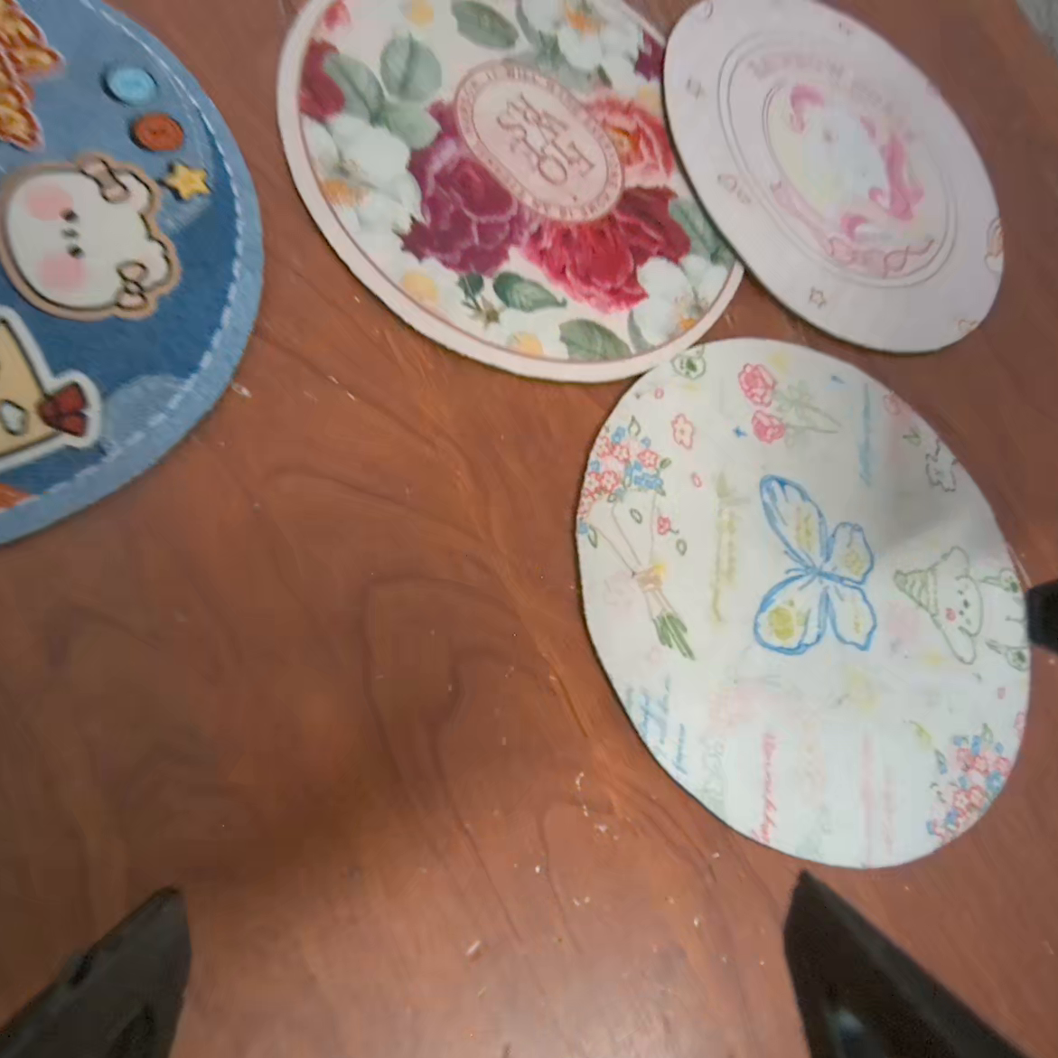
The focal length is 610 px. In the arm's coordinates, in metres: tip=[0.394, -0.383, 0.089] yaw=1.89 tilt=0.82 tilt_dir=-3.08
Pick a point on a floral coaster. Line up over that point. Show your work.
Floral coaster: at (491, 182)
Where the gripper would land: (426, 847)
Error right in the image ≈ 0.015 m
Error up in the image ≈ 0.205 m
Image right, in the arm's axes = (cos(yaw), sin(yaw)) = (cos(1.89), sin(1.89)) = (-0.314, 0.949)
Image up, in the arm's axes = (-sin(yaw), cos(yaw)) = (-0.949, -0.314)
Move = error right × image right + error up × image up = 0.015 × (-0.314, 0.949) + 0.205 × (-0.949, -0.314) = (-0.199, -0.050) m
New position = tip + move = (0.394, -0.383) + (-0.199, -0.050) = (0.195, -0.433) m
Distance to move = √((-0.199)² + (-0.050)²) = 0.205 m
Already lined up (within 0.02 m)? 0.205 ≥ 0.02, so no
